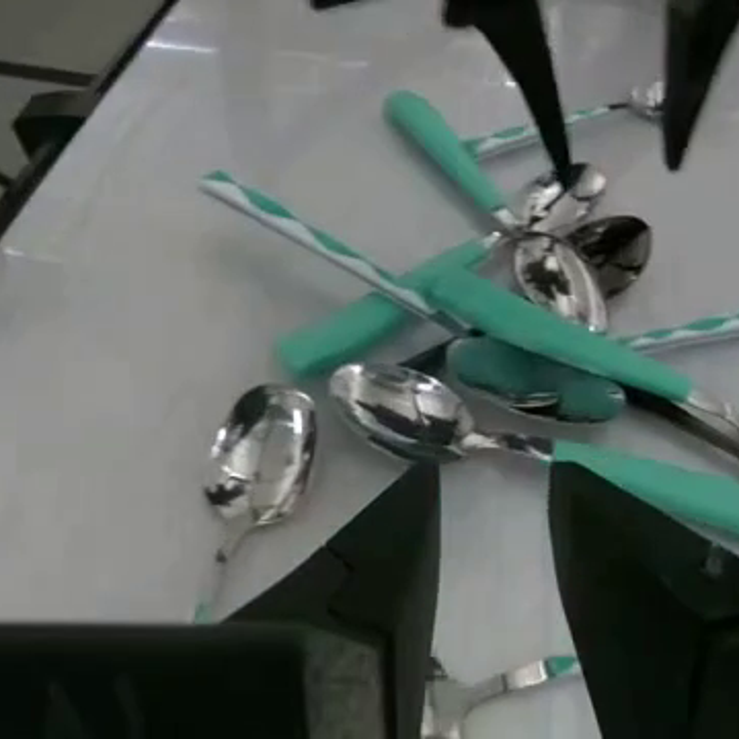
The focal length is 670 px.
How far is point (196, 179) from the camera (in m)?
0.332
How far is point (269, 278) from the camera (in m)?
0.295
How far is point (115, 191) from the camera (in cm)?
32.1
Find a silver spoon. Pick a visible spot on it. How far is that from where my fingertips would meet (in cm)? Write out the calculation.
Where the fingertips would meet: at (492, 485), depth ≈ 10.9 cm
Silver spoon: at (263, 450), depth ≈ 22.5 cm
Forward = object depth − fingertip depth = 22.5 − 10.9 = 11.6 cm
Right of the fingertips ≈ -6.6 cm
Down from the fingertips ≈ 0.8 cm
Distance = √(forward² + right² + down²) = √(11.6² + (-6.6)² + 0.8²) = 13.4 cm
